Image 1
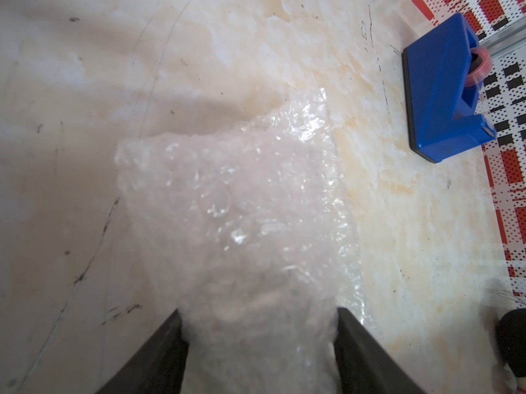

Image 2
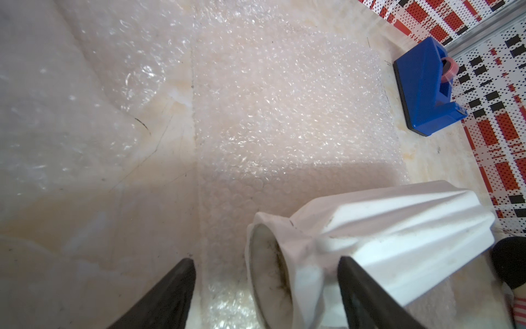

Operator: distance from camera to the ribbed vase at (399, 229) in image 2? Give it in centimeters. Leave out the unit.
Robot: 12.4
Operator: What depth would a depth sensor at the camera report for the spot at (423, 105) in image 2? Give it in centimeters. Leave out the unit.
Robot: 32.0
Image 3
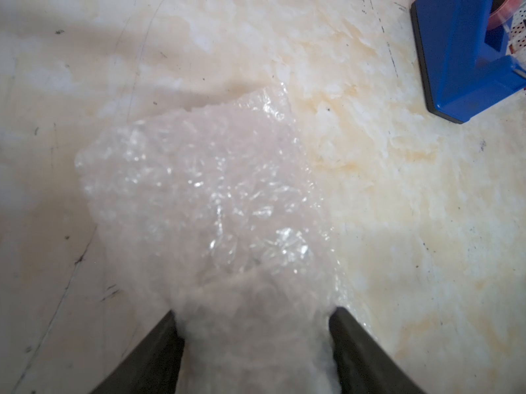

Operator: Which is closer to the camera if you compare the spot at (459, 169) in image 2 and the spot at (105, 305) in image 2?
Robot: spot at (105, 305) in image 2
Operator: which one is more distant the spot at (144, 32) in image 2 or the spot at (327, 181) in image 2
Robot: spot at (327, 181) in image 2
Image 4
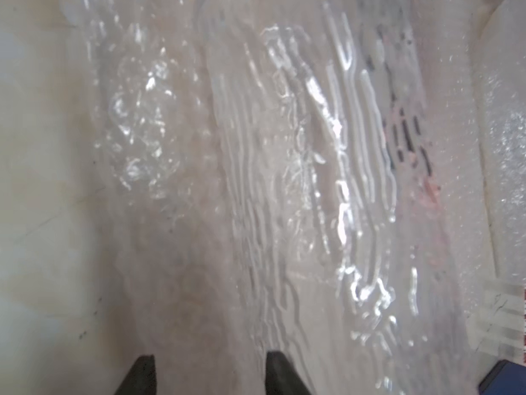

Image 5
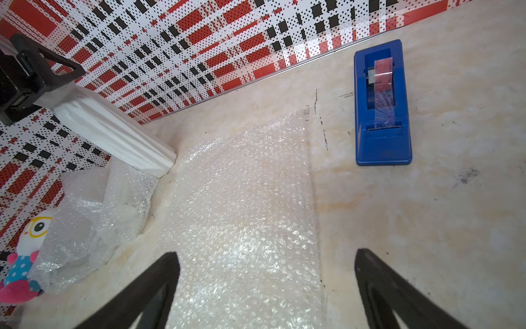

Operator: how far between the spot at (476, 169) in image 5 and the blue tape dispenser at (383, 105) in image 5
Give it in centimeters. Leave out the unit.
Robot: 11.5
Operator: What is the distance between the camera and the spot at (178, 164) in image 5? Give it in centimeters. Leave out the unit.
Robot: 45.9
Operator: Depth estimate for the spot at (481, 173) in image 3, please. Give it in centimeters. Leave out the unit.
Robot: 27.5
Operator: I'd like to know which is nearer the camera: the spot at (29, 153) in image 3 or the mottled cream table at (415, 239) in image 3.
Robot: spot at (29, 153) in image 3
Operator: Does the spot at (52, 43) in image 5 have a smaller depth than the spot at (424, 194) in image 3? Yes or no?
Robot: No.
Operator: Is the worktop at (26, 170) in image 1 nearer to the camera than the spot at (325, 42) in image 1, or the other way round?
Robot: worktop at (26, 170) in image 1
